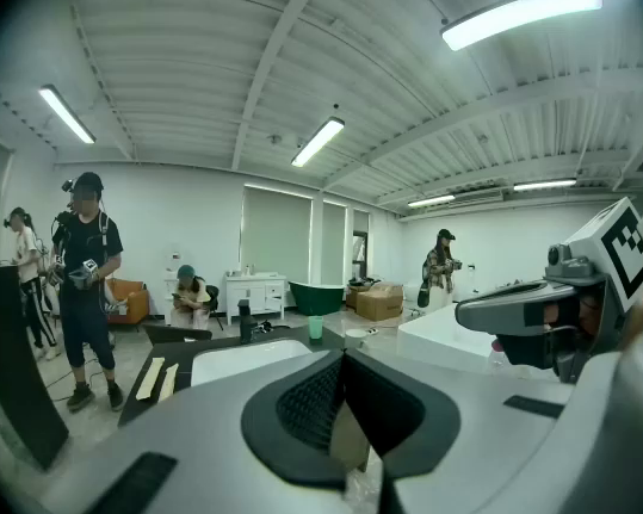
Q1. I need to know which is nearer the camera, pixel column 254, row 186 or pixel column 462, row 160.
A: pixel column 254, row 186
B: pixel column 462, row 160
A1. B

Q2. Is pixel column 467, row 237 more distant from the camera than 2 m?
A: Yes
B: No
A2. A

Q3. Can you tell how far pixel column 241, row 140 is from the camera?
A: 2.2 m
B: 1.1 m
C: 4.3 m
D: 8.4 m
A3. A

Q4. Next, the distance between pixel column 467, row 237 and pixel column 254, row 186.
A: 2.9 m
B: 1.6 m
C: 0.9 m
D: 5.2 m
A4. D

